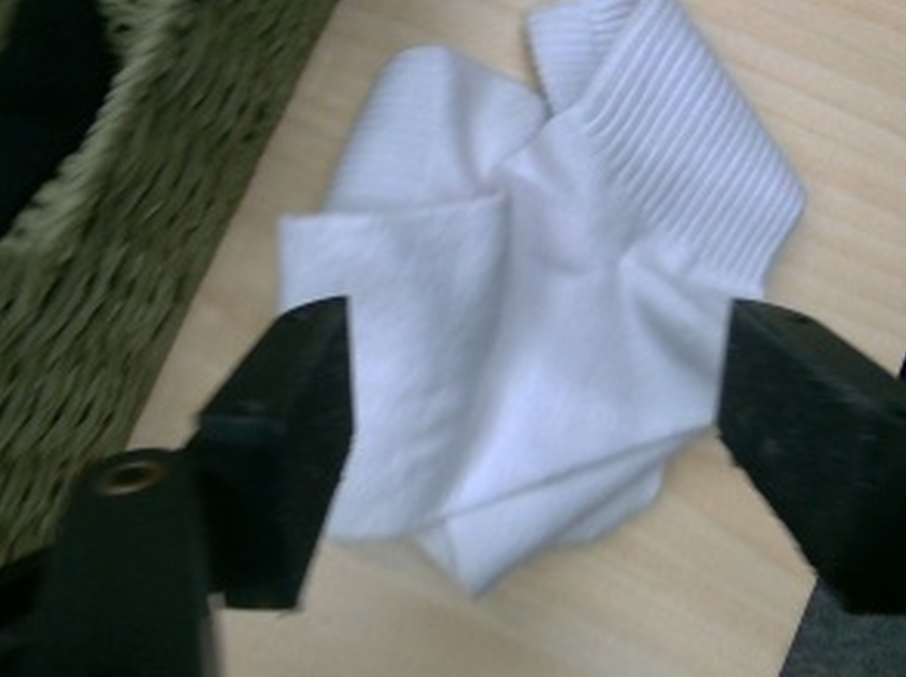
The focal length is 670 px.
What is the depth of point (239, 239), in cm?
20.2
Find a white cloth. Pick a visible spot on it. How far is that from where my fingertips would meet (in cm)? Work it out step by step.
Where the fingertips would meet: pixel (531, 344), depth ≈ 11.2 cm
White cloth: pixel (545, 233), depth ≈ 19.5 cm
Ahead = object depth - fingertip depth = 19.5 - 11.2 = 8.3 cm
Right of the fingertips ≈ 1.1 cm
Down from the fingertips ≈ -2.7 cm
Distance = sqrt(ahead^2 + right^2 + down^2) = sqrt(8.3^2 + 1.1^2 + (-2.7)^2) = 8.8 cm
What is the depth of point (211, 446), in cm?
6.7
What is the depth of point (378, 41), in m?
0.206
